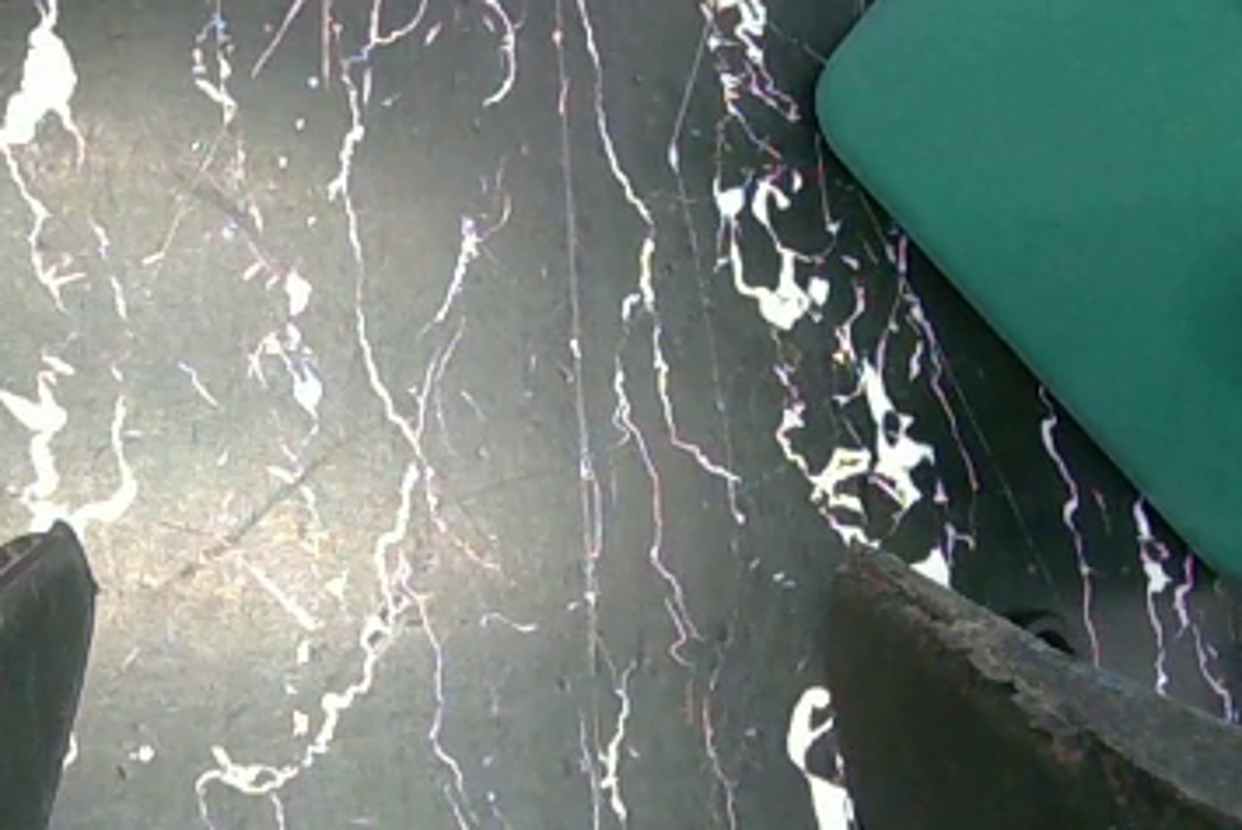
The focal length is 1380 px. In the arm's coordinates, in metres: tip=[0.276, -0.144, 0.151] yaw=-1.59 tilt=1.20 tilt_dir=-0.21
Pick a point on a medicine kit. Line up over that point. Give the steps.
Medicine kit: pixel (1121, 152)
Going straight down, the gripper lands at: (145, 679)
Error right in the image ≈ 0.198 m
Error up in the image ≈ 0.123 m
Image right, in the arm's axes = (cos(yaw), sin(yaw)) = (cos(-1.59), sin(-1.59)) = (-0.019, -1.000)
Image up, in the arm's axes = (-sin(yaw), cos(yaw)) = (1.000, -0.019)
Move = error right × image right + error up × image up = 0.198 × (-0.019, -1.000) + 0.123 × (1.000, -0.019) = (0.119, -0.200) m
New position = tip + move = (0.276, -0.144) + (0.119, -0.200) = (0.395, -0.344) m
Length of the move = √(0.119² + (-0.200)²) = 0.233 m
Lined up before moving (within 0.02 m)? 0.233 ≥ 0.02, so no
